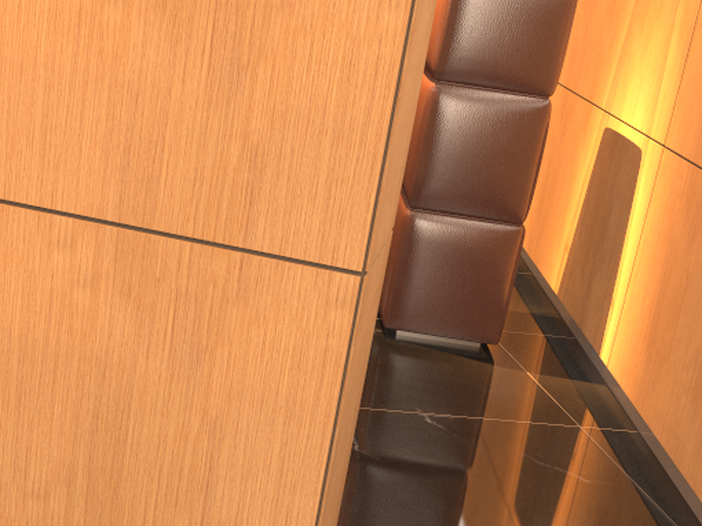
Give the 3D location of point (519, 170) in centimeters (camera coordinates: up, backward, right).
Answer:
(35, -470, 63)

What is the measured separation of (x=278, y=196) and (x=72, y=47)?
0.43 metres

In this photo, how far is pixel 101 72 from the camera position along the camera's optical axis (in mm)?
2059

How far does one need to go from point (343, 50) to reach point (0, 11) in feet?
1.95

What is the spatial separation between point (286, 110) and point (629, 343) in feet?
8.77

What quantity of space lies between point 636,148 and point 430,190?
0.78 meters

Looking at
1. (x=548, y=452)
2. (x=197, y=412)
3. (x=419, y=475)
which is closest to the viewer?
(x=197, y=412)

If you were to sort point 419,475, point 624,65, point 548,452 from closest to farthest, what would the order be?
point 419,475, point 548,452, point 624,65

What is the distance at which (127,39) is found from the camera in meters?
2.04

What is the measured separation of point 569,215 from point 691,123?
4.60 ft

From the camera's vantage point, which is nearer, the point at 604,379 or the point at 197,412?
the point at 197,412

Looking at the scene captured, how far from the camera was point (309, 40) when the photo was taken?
78.7 inches

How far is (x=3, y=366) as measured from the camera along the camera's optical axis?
2.21m

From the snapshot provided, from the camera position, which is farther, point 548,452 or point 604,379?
point 604,379

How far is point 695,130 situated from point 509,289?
1.01 metres

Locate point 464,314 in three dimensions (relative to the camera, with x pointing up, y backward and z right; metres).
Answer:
(-0.20, -4.83, 0.44)

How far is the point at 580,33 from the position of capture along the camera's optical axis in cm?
592

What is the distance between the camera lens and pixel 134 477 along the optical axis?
2.22 meters

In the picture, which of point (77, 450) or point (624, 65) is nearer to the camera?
point (77, 450)

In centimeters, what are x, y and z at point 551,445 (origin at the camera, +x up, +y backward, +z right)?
(-60, -405, 65)

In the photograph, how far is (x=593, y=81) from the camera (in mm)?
5523

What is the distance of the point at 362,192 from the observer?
204 cm

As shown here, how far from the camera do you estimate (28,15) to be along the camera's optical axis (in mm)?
2055
